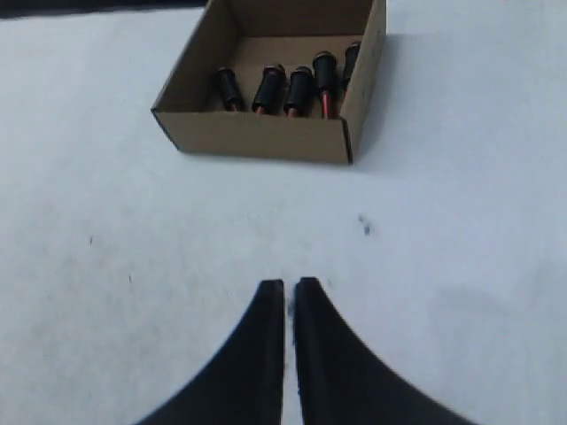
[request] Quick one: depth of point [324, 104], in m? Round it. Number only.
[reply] 0.41
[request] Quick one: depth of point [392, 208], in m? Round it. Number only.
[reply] 0.34
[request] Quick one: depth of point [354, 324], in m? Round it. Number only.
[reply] 0.29
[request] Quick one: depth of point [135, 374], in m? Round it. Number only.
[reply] 0.31
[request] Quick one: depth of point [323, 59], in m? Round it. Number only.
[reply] 0.43
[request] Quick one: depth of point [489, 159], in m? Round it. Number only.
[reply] 0.35
